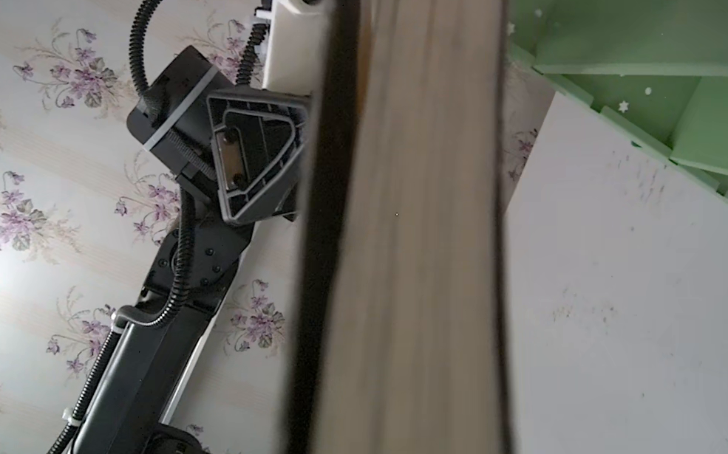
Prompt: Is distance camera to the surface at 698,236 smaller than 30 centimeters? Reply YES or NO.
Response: NO

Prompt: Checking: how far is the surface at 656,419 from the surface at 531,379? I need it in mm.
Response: I'd say 183 millimeters.

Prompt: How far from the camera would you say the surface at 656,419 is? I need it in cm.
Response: Maybe 48.5 centimeters.

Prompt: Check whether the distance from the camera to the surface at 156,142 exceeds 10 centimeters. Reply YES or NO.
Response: YES

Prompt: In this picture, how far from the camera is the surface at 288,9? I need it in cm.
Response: Maybe 28.7 centimeters.

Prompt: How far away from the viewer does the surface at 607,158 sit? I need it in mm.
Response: Estimated at 667 millimeters.

